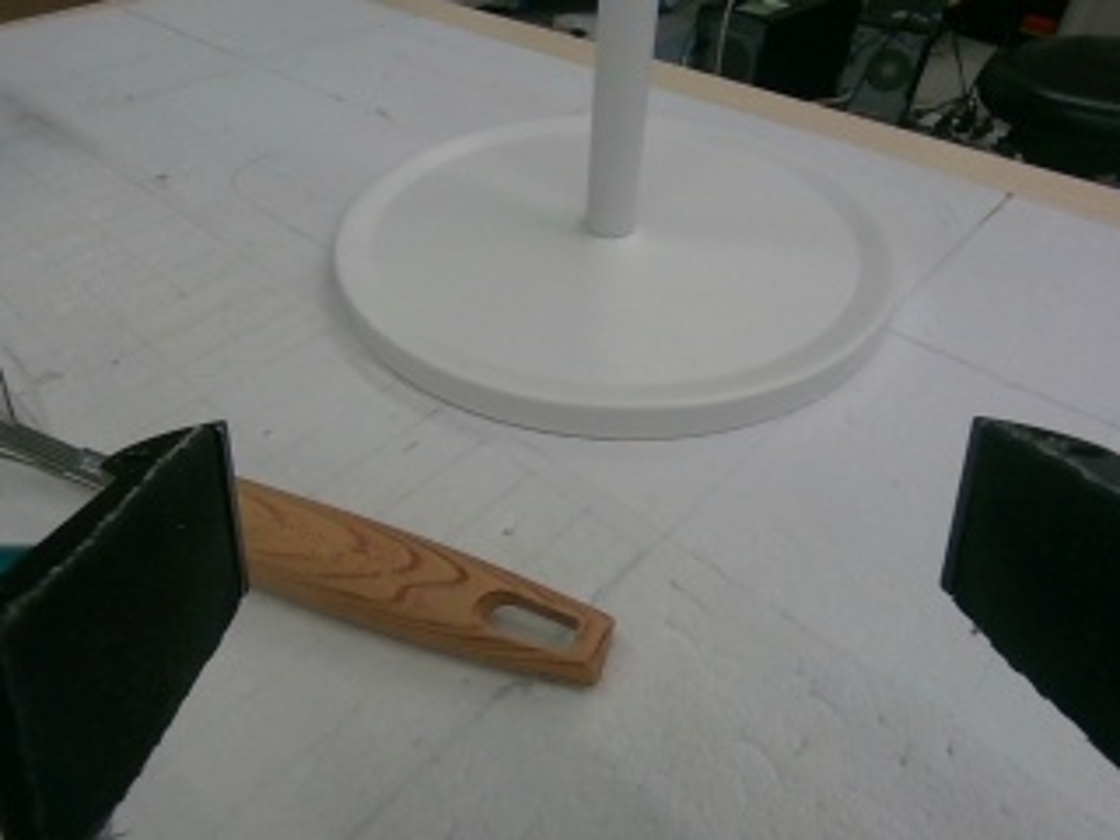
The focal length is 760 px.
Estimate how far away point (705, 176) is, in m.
0.32
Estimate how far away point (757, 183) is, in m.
0.32
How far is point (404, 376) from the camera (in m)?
0.24
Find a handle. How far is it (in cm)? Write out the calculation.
Position in the image: (418, 586)
Edge pixels: (398, 637), (431, 545)
Size in pixels = sqrt((431 - 398)**2 + (637 - 545)**2) = 98 px
Physical size ~ 2.1 cm
Distance from the camera = focal length * physical size / size in pixels = 760 * 2.1 / 98 = 16.3 cm
